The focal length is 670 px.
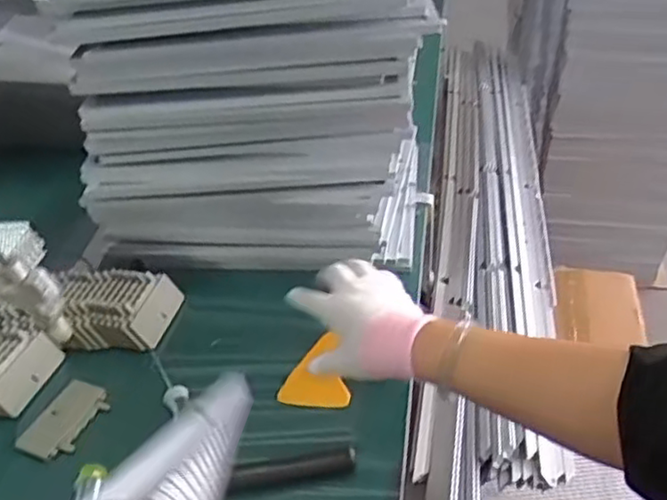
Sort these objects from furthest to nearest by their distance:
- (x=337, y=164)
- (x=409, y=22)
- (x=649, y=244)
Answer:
(x=649, y=244) → (x=337, y=164) → (x=409, y=22)

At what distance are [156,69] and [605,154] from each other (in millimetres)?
1187

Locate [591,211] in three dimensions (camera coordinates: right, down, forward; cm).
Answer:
(65.1, -9.8, 164.9)

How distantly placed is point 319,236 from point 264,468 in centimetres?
27.1

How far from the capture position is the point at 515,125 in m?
1.425

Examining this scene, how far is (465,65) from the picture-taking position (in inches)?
62.93

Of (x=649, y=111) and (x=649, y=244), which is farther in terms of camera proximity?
(x=649, y=244)

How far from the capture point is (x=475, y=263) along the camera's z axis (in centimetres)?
100.6

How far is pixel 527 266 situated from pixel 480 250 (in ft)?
0.262

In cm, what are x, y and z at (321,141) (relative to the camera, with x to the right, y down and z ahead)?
(-1.2, -11.3, 69.5)

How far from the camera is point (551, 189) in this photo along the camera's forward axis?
161.6 centimetres

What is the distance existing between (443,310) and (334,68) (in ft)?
1.456

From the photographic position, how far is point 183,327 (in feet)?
2.870

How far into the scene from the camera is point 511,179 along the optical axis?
3.953 ft

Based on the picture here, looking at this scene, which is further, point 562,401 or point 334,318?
point 334,318

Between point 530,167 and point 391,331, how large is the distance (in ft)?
2.549

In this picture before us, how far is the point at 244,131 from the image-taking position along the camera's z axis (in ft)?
2.285

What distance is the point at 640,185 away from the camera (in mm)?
1575

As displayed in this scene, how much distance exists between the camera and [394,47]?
64.4 centimetres

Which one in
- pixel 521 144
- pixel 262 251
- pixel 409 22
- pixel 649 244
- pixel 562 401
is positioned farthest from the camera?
pixel 649 244

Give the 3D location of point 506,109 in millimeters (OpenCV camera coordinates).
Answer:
(381, -309, 1448)

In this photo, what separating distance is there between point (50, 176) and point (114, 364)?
2.010 feet

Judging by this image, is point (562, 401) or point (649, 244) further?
point (649, 244)
